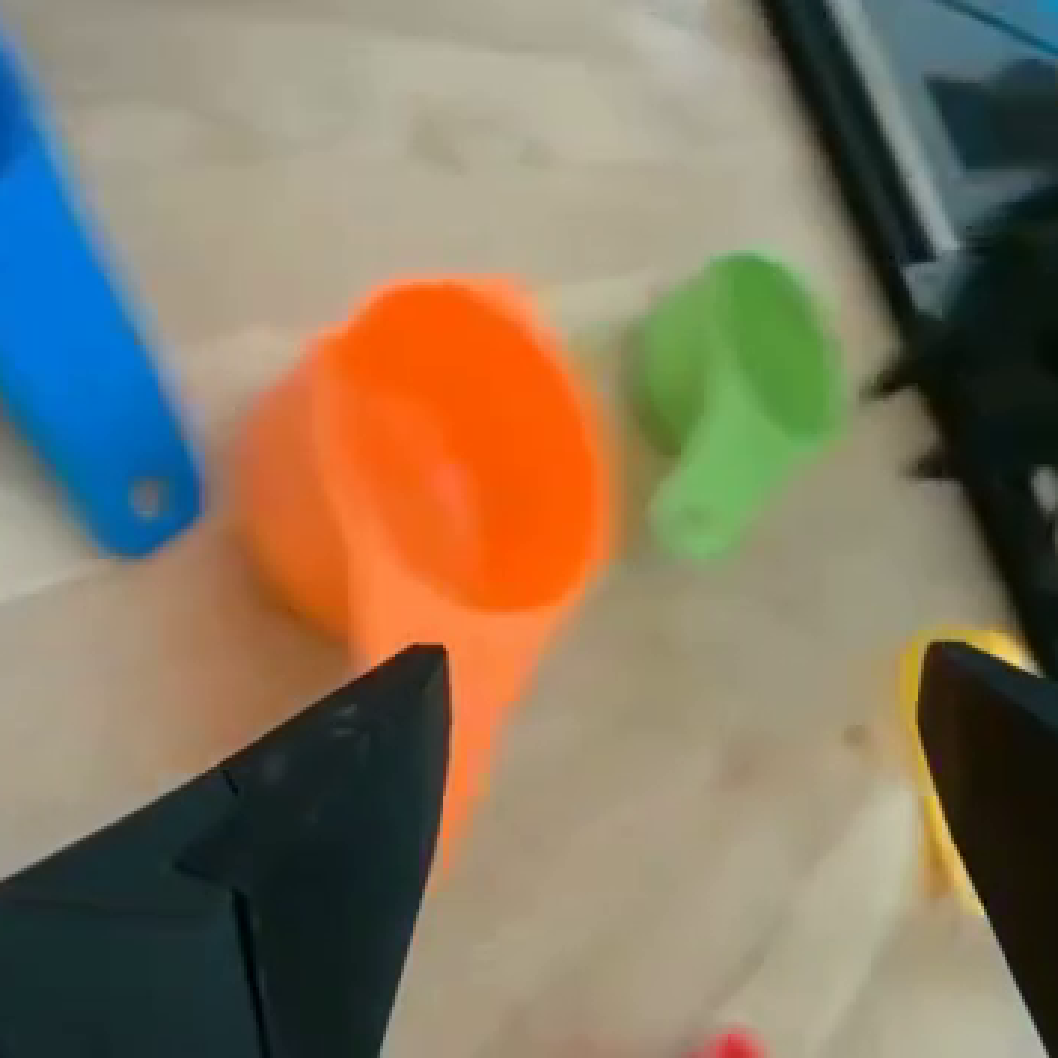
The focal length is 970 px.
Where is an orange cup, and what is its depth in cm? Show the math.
Location: (423, 482)
Edges: (321, 629), (604, 444)
Size in pixels = √((604 - 321)² + (629 - 444)²) = 338 px
Real size ≈ 8.5 cm
Distance = focal length × real size / size in pixels = 970 × 8.5 / 338 = 24.4 cm
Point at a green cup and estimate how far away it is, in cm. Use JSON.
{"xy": [741, 399], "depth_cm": 32.3}
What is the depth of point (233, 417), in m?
0.237
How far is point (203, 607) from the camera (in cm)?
21.7
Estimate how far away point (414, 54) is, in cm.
32.8
